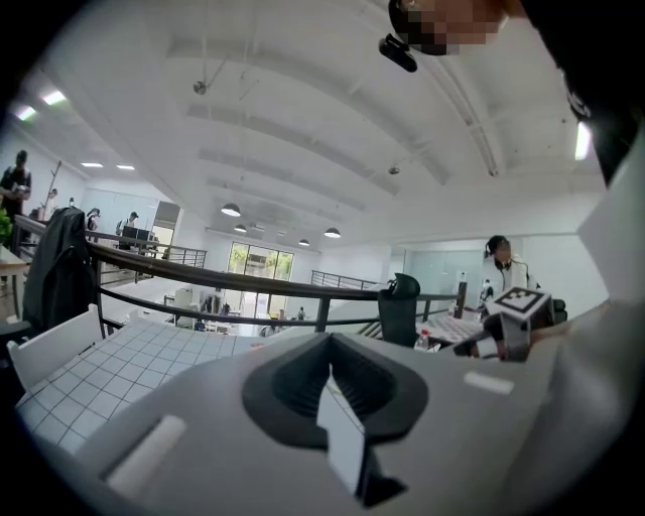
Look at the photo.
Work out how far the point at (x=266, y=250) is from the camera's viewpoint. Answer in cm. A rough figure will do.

around 570 centimeters

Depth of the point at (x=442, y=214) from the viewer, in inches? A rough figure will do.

around 118 inches

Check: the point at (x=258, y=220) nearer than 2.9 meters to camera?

no

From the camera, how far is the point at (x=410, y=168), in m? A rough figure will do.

around 2.83 meters

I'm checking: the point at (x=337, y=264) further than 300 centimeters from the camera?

yes

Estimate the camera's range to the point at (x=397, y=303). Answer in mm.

around 978 millimeters

